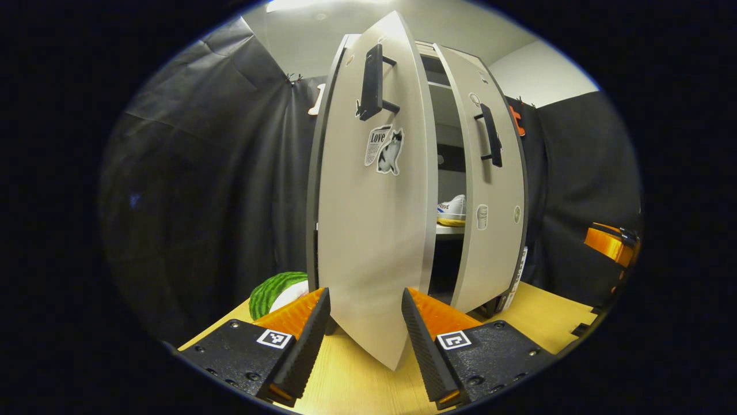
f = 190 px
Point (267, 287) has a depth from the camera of 383 millimeters.
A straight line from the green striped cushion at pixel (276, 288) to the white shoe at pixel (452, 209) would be 470 millimeters long.
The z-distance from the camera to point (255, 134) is 644 millimeters.
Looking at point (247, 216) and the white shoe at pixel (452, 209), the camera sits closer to the white shoe at pixel (452, 209).
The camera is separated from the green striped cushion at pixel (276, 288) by 389 millimeters.
